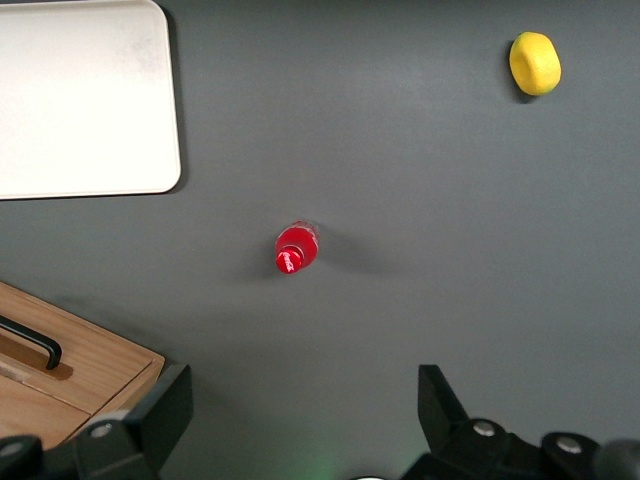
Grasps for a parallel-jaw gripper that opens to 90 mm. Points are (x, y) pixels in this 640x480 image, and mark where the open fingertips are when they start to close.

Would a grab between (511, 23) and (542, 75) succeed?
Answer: No

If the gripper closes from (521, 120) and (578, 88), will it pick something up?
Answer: No

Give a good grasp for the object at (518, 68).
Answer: [[504, 82], [561, 58]]

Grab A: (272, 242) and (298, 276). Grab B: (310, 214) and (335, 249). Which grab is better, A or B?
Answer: A

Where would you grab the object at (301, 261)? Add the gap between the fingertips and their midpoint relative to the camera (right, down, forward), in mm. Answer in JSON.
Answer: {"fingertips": [[274, 240], [318, 262]], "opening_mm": 55, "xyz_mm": [-31, 13, 434]}

